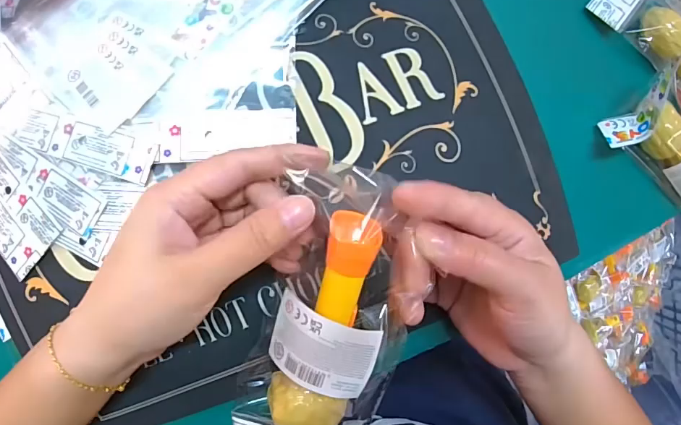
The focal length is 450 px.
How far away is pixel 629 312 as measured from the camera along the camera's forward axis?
72.3 cm

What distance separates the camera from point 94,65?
243mm

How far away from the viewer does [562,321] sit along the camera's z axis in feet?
0.679

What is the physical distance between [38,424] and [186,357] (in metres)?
0.102

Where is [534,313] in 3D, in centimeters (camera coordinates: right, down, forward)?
(9.5, 4.4, 19.7)

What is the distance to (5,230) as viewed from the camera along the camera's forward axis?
236 millimetres

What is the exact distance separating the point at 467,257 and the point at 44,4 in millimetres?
315

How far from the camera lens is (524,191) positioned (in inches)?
10.79

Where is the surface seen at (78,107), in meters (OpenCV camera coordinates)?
(-0.159, -0.074, 0.241)

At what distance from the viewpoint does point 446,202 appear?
0.613ft

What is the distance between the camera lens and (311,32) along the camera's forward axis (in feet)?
0.857

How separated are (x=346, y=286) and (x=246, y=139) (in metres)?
0.110

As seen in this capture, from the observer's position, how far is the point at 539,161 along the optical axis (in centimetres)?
27.5

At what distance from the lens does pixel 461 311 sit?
250mm

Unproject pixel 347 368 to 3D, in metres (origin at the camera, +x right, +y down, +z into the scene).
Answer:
(0.005, 0.072, 0.197)
